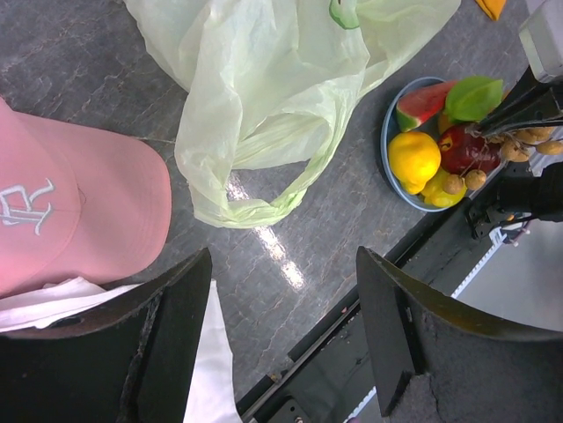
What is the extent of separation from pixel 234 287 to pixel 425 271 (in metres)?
0.32

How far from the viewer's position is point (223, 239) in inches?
15.79

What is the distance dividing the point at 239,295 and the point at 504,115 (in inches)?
13.23

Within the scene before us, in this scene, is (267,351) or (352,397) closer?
(267,351)

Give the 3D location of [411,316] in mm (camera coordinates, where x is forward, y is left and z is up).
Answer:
(87, -32, -26)

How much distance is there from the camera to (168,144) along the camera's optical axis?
0.37m

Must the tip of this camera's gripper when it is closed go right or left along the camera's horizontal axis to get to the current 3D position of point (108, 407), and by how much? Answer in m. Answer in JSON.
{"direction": "left", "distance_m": 0.034}

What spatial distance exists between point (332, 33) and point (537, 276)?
699 millimetres

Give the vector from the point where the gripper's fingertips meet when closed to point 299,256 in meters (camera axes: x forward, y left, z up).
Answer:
(0.300, -0.018, -0.039)

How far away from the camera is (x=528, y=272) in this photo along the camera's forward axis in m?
0.69

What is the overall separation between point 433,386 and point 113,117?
1.191 feet

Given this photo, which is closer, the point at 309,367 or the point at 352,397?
the point at 309,367

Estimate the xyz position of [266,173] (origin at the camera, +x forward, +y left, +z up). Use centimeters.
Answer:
(42.2, 2.4, 4.8)

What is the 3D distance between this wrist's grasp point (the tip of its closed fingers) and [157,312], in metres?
0.07

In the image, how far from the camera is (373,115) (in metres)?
0.49

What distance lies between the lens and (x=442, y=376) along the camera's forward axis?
6.8 centimetres

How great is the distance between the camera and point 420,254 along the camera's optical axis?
55.0 cm

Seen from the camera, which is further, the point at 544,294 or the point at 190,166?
the point at 544,294

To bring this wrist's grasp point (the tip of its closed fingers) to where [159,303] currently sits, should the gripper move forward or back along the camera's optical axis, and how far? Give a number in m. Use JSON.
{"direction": "back", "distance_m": 0.060}

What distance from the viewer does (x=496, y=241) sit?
63.8 centimetres

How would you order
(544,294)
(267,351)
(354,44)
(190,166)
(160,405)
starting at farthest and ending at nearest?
(544,294) → (267,351) → (354,44) → (190,166) → (160,405)

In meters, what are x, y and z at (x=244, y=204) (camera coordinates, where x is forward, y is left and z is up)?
(0.248, 0.030, 0.006)

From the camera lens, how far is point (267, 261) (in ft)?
1.41

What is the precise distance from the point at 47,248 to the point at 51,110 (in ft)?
0.43

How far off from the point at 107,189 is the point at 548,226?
2.709 feet

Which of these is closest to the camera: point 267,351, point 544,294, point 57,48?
point 57,48

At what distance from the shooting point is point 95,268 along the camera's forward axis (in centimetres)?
32.2
